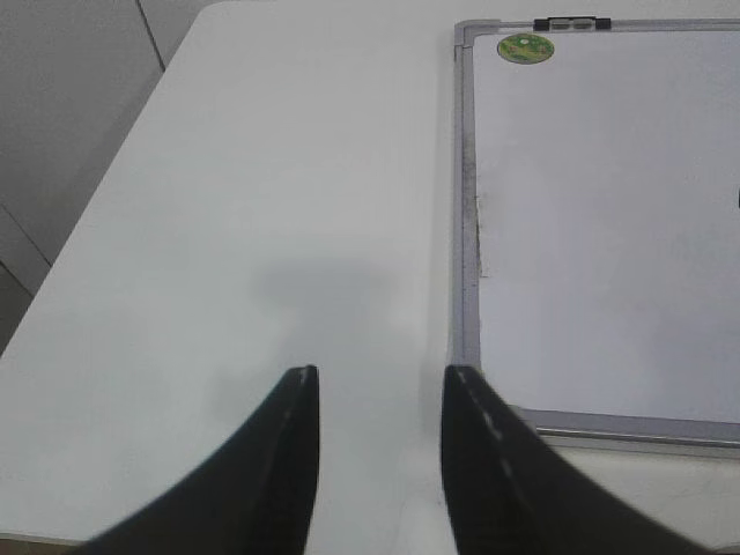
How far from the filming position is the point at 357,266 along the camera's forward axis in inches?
16.70

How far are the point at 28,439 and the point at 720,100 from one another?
23.35 inches

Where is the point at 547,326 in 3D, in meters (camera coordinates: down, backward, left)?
(0.044, -0.372, -0.115)

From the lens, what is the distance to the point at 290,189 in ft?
1.589

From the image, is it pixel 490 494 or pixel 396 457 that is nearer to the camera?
pixel 490 494

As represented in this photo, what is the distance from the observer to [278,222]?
18.10 inches

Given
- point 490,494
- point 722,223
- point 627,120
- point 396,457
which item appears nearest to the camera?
point 490,494

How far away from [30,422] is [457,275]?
294mm

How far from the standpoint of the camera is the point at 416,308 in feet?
1.299

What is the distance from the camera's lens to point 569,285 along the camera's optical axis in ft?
1.281

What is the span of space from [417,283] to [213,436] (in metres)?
0.170

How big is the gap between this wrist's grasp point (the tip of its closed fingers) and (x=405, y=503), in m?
0.218

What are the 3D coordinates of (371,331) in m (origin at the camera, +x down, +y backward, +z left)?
(0.050, -0.387, -0.001)

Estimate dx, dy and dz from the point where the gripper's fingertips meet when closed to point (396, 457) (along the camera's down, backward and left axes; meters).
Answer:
(0.080, -0.210, -0.012)

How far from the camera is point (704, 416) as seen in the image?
1.067 ft

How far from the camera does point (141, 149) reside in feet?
1.748

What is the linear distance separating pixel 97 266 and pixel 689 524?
0.425 metres

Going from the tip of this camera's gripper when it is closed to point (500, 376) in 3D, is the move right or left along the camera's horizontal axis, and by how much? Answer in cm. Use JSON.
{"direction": "right", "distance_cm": 7.7}

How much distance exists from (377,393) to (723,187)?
307 millimetres

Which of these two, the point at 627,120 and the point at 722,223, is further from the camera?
the point at 627,120

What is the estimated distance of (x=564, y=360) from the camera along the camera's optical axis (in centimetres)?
35.5

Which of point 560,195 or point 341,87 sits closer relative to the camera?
point 560,195

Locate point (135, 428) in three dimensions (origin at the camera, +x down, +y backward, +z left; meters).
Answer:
(0.105, -0.354, 0.145)

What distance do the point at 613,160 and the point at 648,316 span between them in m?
0.151

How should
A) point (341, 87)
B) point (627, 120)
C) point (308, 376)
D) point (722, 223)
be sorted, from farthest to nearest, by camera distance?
point (341, 87) > point (627, 120) > point (722, 223) > point (308, 376)

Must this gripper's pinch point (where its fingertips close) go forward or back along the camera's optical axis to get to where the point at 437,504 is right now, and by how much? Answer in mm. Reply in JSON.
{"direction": "forward", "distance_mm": 192}

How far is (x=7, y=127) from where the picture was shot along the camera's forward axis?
0.583 metres
